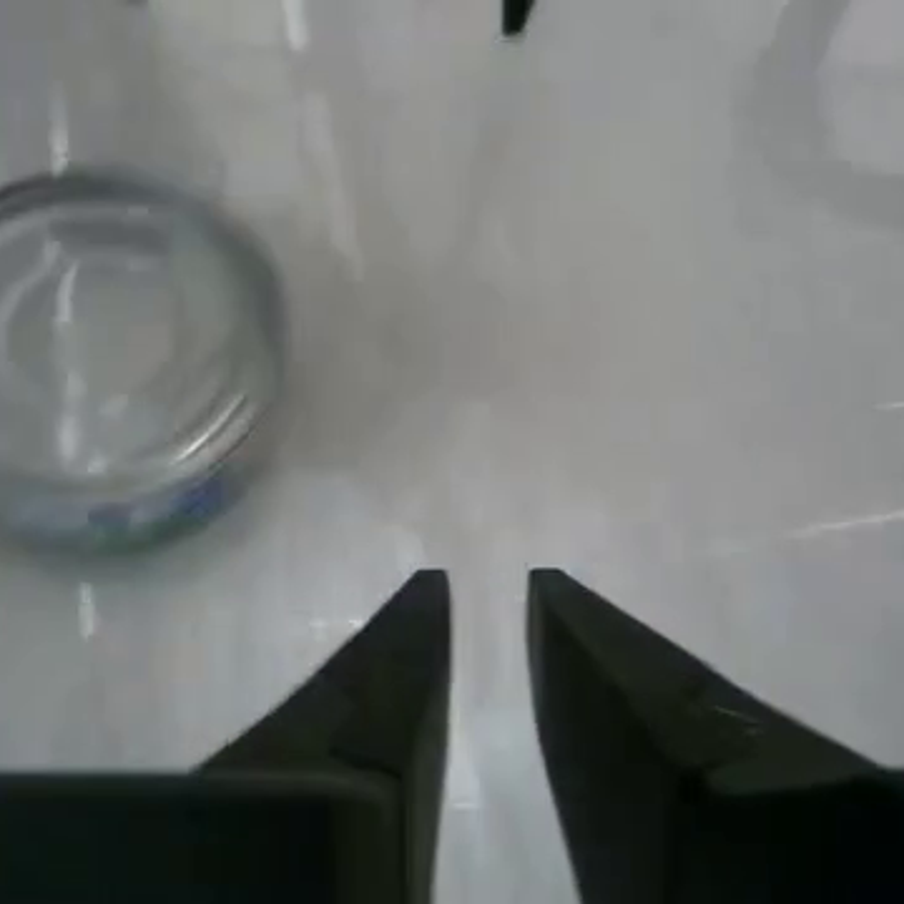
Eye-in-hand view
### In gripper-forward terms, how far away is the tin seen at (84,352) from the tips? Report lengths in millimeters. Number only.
78

